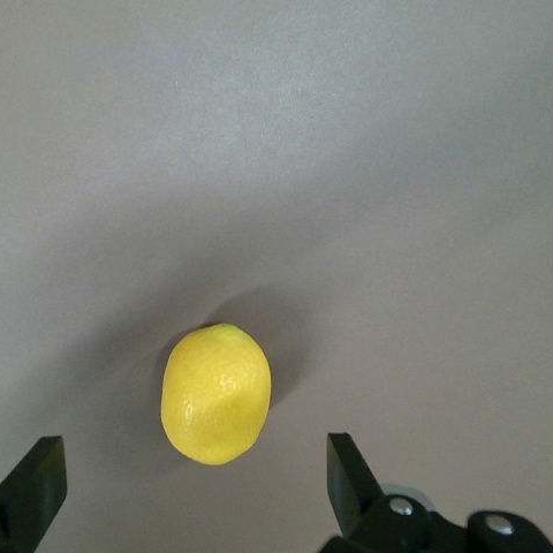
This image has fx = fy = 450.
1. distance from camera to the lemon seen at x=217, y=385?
Roughly 23.7 cm
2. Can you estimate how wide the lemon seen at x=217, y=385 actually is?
Roughly 6.0 cm
